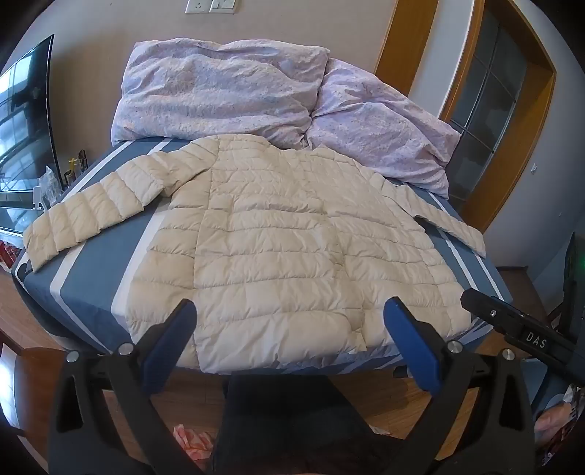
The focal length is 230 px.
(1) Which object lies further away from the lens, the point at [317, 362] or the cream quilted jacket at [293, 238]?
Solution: It would be the cream quilted jacket at [293, 238].
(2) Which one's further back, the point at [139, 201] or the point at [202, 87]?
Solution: The point at [202, 87].
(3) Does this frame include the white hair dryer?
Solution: No
